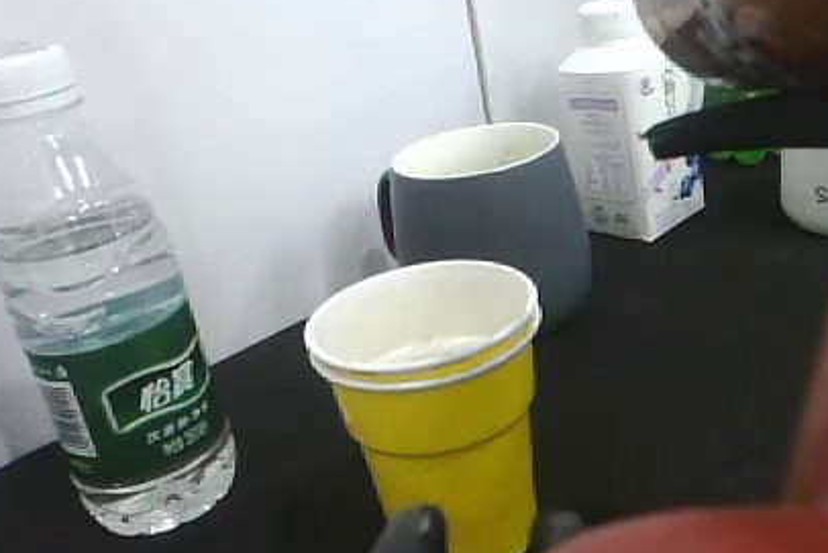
If this photo were flipped top-to-bottom, would the bottle at pixel column 90, row 286 appear to the left or right of the yellow cup?
left
If I'm looking into the lens and want the yellow cup moved next to the bottle at pixel column 90, row 286, do I move it to my left or right?
right
